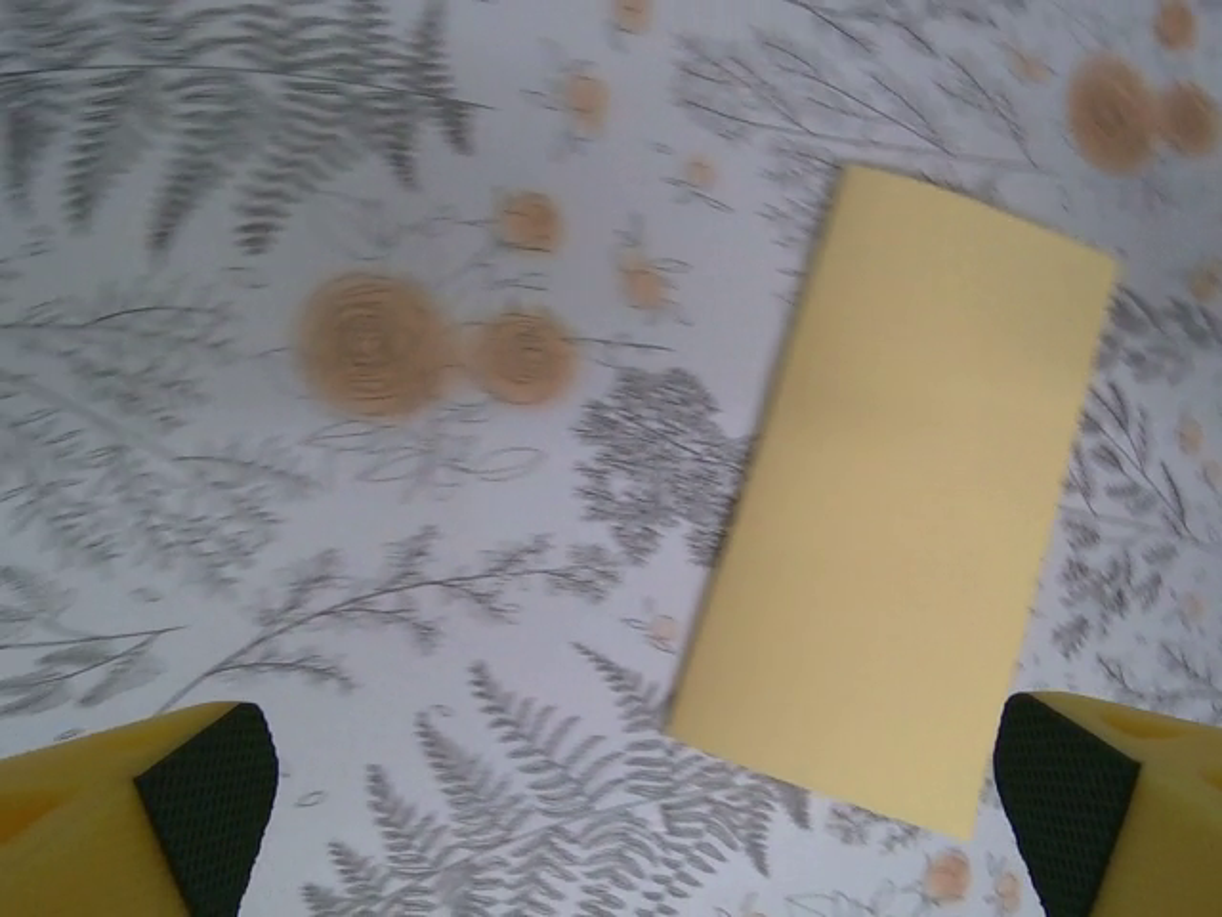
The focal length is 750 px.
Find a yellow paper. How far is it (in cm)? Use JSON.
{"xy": [860, 639], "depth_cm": 24.3}
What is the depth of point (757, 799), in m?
0.23
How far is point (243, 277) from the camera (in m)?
0.19
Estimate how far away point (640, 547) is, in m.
0.22
